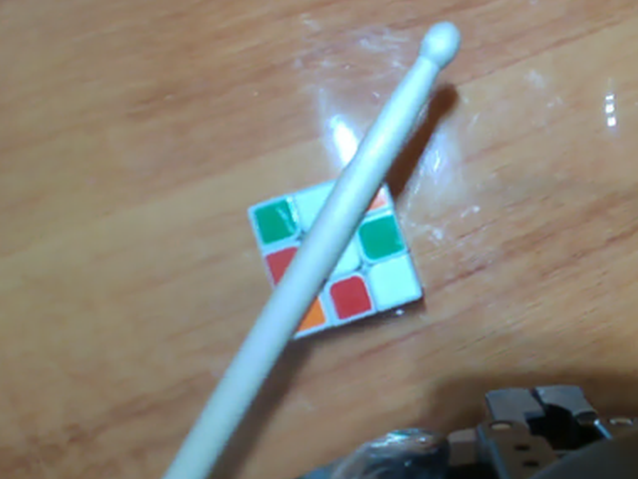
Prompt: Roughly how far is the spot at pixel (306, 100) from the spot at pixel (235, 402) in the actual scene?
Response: about 14.5 centimeters

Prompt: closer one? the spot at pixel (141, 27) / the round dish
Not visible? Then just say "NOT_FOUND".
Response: NOT_FOUND

